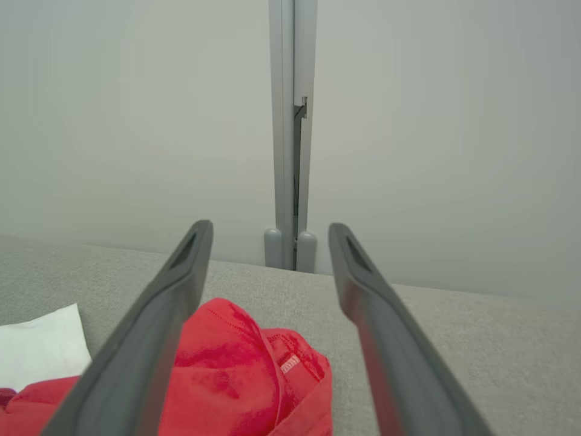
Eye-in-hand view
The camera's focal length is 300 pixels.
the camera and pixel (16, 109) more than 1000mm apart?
no

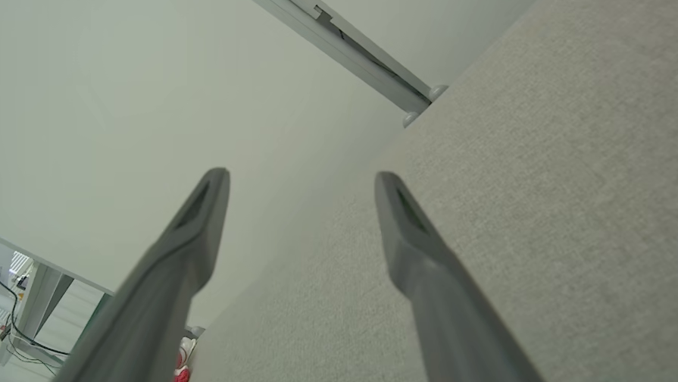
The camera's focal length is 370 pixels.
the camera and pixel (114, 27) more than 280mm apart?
yes

